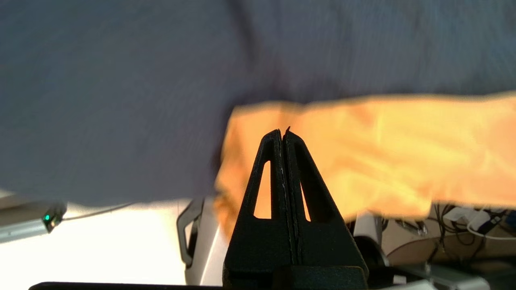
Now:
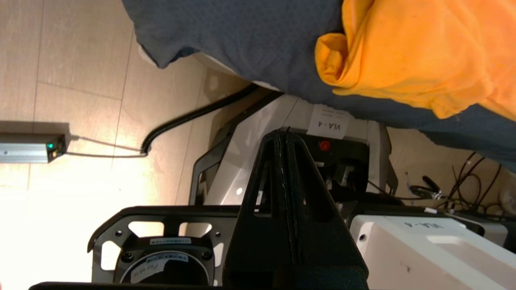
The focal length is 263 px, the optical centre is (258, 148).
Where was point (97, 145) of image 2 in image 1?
hidden
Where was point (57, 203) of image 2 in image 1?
[72, 256]
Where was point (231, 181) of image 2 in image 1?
[215, 232]
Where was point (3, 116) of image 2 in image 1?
[0, 194]
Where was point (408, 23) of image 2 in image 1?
hidden
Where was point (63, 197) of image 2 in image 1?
[77, 250]
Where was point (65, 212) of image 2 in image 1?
[82, 262]
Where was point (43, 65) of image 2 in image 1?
hidden
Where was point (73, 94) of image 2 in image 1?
hidden
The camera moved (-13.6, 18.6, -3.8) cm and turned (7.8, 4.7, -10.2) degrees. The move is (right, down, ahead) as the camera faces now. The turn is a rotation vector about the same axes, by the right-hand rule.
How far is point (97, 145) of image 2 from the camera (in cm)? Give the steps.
In image 1: hidden, so can't triangulate
Depth by eye ≈ 81.1 cm
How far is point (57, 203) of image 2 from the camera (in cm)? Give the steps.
In image 1: (72, 256)
Lens distortion: small
Without the rotation = (72, 256) rotated by (-7.8, -4.7, 10.2) degrees = (2, 267)
Shift in y = 267 − 203 = 64 px
Pixels from centre = 267 − 148 = 119 px
Depth = (focal length × move down − pixels from centre × move ahead) ÷ shift = (263 × 18.6 − 119 × (-3.8)) ÷ 64 = (4891.8 − (-452.2)) ÷ 64 = 5344 ÷ 64 = 83.5 cm
